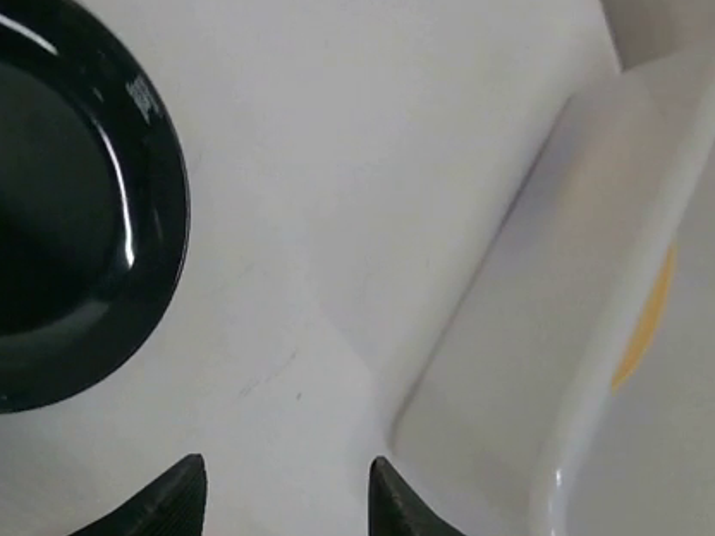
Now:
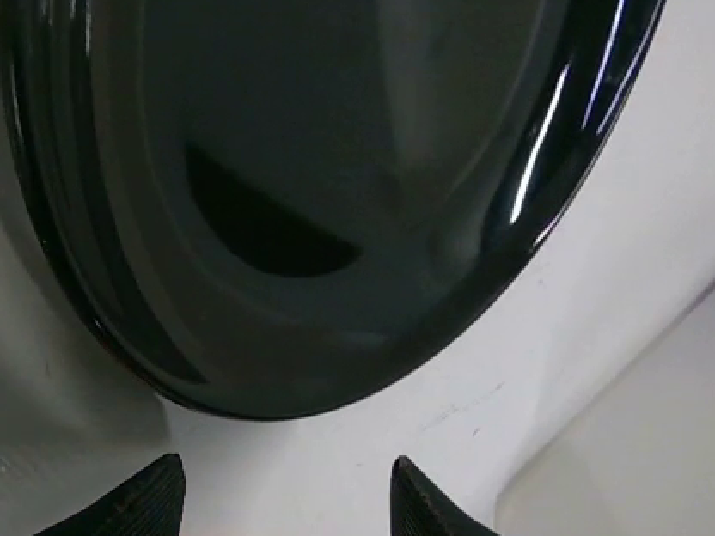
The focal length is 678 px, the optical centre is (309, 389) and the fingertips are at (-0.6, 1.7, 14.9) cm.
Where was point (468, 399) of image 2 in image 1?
[266, 372]
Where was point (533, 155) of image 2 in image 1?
[122, 185]
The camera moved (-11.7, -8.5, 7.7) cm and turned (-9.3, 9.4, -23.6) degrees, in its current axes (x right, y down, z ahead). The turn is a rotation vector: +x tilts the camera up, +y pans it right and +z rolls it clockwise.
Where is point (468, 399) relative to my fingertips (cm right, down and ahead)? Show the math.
Match in image 1: (266, 372)
Lens distortion: small
Without the rotation = (266, 372) rotated by (9.3, -9.4, 23.6) degrees = (187, 222)
Disparity in x = 187 − 468 = -281 px
Pixels from centre = 187 − 309 = -122 px
Depth = (focal length × move right − pixels from centre × move ahead) / disparity = (678 × (-11.7) − (-122) × 7.7) / (-281) = (-7932.6 − (-939.4)) / (-281) = -6993.2 / (-281) = 24.9 cm
Right of the camera = (x − centre x) × depth / focal length = (468 − 309) × 24.9 / 678 = 5.8 cm
Down from the camera = (y − centre y) × depth / focal length = (399 − 389) × 24.9 / 678 = 0.4 cm
From the fingertips = (right, down, depth) − fingertips = (5.8, 0.4, 24.9) − (-0.6, 1.7, 14.9) = (6.4, -1.3, 10.0) cm
Between the fingers? no
